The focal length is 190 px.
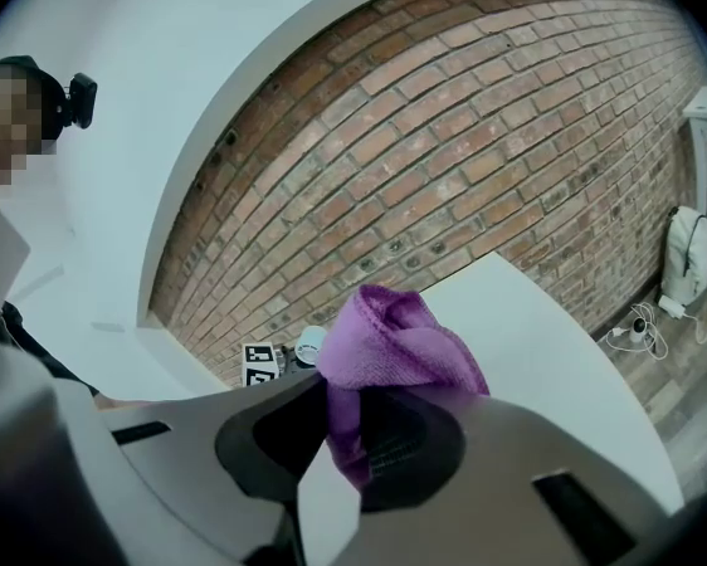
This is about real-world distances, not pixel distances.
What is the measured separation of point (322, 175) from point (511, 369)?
541 millimetres

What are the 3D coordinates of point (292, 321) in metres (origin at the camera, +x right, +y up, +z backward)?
(-0.220, -0.141, -0.664)

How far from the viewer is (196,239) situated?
0.561m

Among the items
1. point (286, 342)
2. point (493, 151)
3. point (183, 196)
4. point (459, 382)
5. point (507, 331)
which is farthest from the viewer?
point (286, 342)

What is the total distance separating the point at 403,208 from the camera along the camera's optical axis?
0.436 meters

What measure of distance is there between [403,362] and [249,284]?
2.164 feet

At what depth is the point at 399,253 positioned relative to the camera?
49.1cm

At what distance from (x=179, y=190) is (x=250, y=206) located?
226mm

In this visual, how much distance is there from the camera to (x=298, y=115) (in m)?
0.355

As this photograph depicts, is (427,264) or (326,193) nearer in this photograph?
(326,193)

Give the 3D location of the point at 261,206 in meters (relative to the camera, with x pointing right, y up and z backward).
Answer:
(-0.261, 0.215, -0.480)

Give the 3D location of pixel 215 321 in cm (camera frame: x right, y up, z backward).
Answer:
(-63.5, -18.4, -75.5)

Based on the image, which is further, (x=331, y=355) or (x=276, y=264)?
(x=276, y=264)

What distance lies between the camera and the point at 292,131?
376mm

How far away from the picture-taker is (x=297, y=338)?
705mm

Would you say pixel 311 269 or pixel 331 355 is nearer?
pixel 331 355

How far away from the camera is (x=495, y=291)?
35.8 cm

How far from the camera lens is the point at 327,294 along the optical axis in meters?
0.586

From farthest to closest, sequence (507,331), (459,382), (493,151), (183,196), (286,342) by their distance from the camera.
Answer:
(286,342) > (183,196) > (493,151) > (507,331) > (459,382)

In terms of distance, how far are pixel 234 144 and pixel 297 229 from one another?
1.022ft

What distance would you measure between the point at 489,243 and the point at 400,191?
0.895 feet

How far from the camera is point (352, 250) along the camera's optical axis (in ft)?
1.661

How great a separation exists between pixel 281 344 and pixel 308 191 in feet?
1.956
